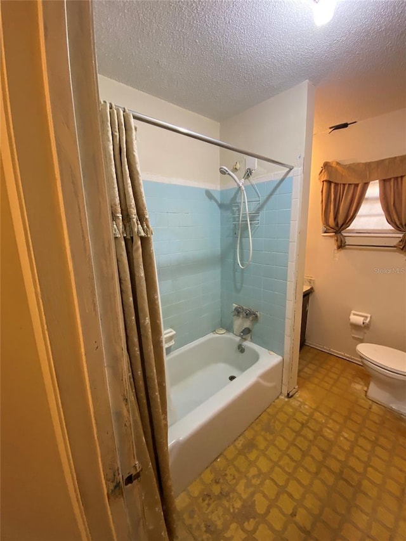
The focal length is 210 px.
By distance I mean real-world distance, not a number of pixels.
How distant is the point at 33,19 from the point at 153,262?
0.64m

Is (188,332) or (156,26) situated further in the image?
(188,332)

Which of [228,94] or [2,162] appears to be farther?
[228,94]

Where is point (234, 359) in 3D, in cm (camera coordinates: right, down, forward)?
(31, 87, 209)

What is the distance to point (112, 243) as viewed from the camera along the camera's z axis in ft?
1.33

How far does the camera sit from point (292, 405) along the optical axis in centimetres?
175

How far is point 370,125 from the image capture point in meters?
1.88

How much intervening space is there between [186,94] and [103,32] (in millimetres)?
645

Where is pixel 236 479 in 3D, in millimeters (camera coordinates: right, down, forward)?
(197, 1217, 1243)

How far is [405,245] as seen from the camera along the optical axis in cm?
179

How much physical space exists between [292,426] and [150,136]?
2366 millimetres

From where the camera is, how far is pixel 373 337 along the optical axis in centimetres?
209

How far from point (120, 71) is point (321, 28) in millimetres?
1121

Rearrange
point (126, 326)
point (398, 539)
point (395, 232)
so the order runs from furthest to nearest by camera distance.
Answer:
point (395, 232) > point (398, 539) > point (126, 326)

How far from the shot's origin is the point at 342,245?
2.12 metres

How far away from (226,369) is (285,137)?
6.68ft

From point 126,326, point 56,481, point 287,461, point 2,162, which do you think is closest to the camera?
point 2,162

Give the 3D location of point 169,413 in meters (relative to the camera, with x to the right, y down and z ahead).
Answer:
(-0.19, 0.83, 1.24)

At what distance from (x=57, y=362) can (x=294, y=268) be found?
1607 mm

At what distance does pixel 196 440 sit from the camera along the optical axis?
3.98 ft

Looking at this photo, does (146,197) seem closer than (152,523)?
No

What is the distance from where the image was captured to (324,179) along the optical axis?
2129 millimetres

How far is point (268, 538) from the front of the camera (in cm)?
101
